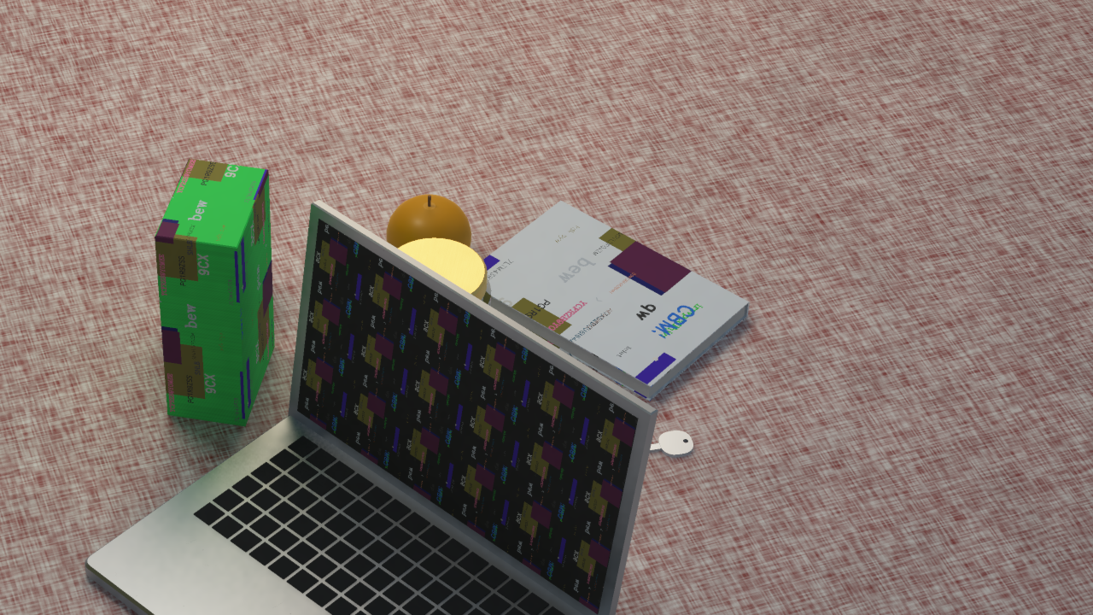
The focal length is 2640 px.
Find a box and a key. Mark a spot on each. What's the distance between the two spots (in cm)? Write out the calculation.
Box: at (216, 291), depth ≈ 190.3 cm
Key: at (674, 444), depth ≈ 199.2 cm
Gap across the image ≈ 35.3 cm
Depth gap = 199.2 - 190.3 = 8.9 cm
Total distance = sqrt(gap across the image^2 + depth gap^2) = sqrt(35.3^2 + 8.9^2) = 36.4 cm
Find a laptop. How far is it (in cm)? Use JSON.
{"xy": [404, 465], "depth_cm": 191.7}
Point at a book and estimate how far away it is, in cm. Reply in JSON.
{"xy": [609, 299], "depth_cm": 209.3}
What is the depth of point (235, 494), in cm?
192.0
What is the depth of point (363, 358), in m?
1.903
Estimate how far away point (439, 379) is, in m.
1.856
